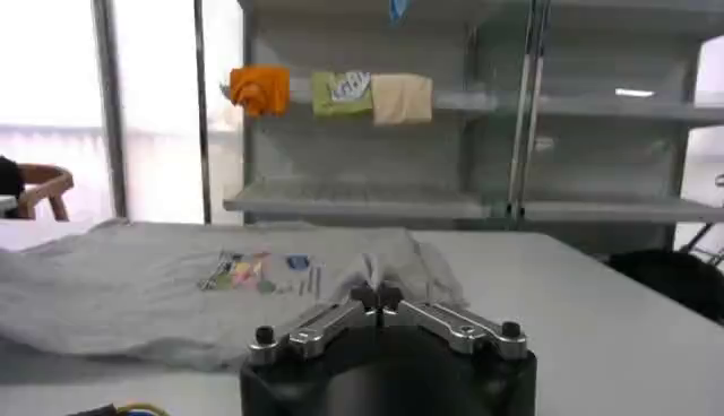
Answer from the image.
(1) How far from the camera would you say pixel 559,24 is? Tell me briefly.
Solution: Estimated at 1.47 m.
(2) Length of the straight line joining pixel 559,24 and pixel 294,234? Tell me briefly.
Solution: 1.44 m
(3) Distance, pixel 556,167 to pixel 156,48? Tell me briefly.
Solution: Just about 1.89 m.
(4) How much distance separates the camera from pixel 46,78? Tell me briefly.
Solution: Somewhere near 1.75 m.
